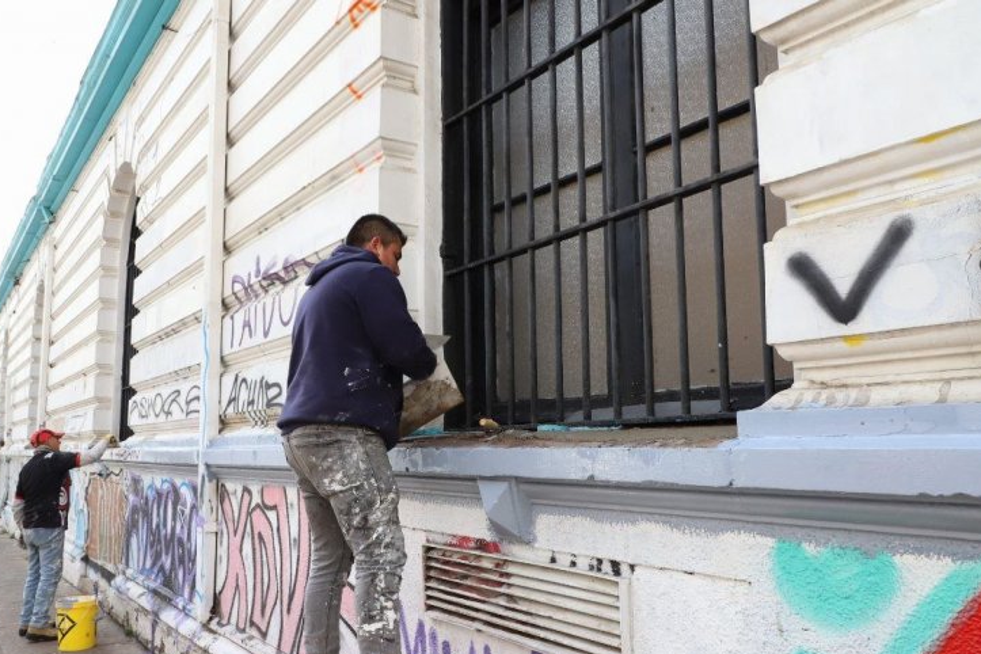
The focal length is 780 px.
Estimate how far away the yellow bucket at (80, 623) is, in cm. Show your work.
Opposite edges: (77, 595), (77, 651)
True size: about 40.3 cm
Size in the image = 651 - 595 = 56 px
Depth = focal length * true size / size in the image = 780 * 40.3 / 56 = 561.3 cm
